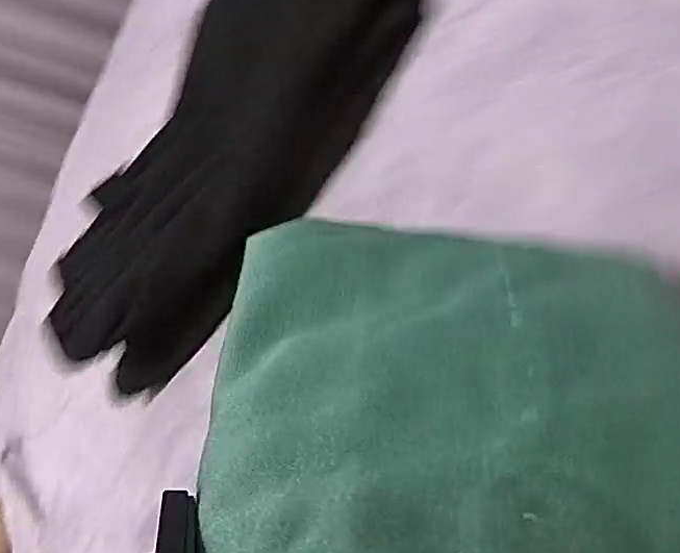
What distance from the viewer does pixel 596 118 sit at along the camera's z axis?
23.1cm

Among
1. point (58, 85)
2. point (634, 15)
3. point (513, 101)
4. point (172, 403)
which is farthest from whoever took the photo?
point (58, 85)

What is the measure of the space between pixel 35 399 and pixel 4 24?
0.963 m

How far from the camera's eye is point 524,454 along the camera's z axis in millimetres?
97

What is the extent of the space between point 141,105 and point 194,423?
0.548 meters

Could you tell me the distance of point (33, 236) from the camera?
1676mm

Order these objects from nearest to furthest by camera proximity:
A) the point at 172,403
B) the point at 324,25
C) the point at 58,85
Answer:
1. the point at 324,25
2. the point at 172,403
3. the point at 58,85

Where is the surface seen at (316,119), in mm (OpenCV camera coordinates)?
(-12, -93, 377)

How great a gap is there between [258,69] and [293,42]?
4.2cm

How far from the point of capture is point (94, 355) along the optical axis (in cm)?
48.3

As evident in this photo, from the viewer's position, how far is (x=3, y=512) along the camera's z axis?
84.9cm

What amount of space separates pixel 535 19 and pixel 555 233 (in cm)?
10.1

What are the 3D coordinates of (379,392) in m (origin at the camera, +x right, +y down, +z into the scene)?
(0.007, 0.019, 0.109)

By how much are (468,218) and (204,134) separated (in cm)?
26.3

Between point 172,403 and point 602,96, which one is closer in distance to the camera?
point 602,96

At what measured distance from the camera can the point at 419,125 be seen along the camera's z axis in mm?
327

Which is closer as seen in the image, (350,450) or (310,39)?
(350,450)

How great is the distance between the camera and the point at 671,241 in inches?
7.79

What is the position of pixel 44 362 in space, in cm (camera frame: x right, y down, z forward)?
(-48.3, 13.9, 97.2)

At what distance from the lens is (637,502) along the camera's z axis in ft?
0.300

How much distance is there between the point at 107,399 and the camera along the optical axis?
656mm

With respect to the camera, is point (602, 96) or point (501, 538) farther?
point (602, 96)

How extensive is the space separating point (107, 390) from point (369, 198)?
445 mm
